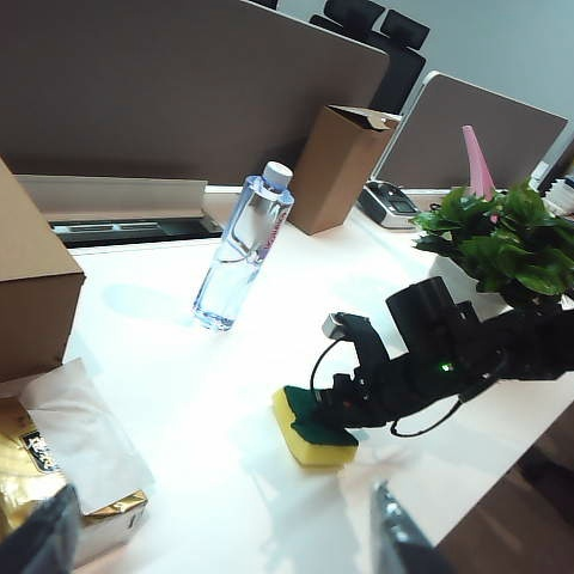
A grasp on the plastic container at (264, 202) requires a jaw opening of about 6.0 cm.
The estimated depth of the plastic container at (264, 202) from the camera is 62.2 cm.
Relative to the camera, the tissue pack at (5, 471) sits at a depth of 39.1 cm.
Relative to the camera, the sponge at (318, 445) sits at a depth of 57.3 cm.
